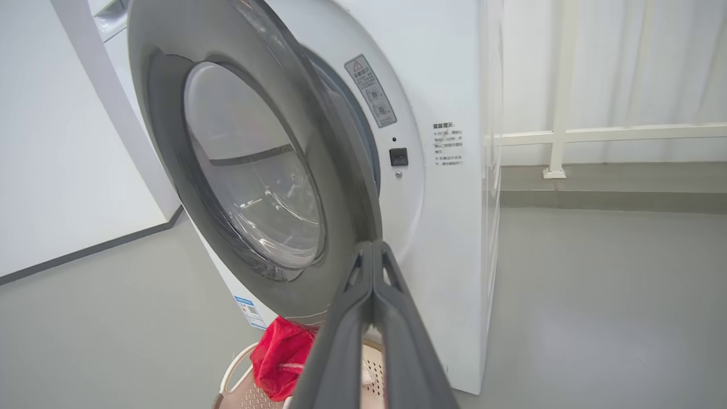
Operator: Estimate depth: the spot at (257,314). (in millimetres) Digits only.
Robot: 740
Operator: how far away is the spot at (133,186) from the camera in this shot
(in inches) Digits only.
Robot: 67.3
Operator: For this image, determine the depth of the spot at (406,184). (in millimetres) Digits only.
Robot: 371
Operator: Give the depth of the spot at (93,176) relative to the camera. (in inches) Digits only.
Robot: 64.6
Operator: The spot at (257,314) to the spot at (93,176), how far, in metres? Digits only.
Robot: 1.725
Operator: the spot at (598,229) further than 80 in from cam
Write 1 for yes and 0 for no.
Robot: 0
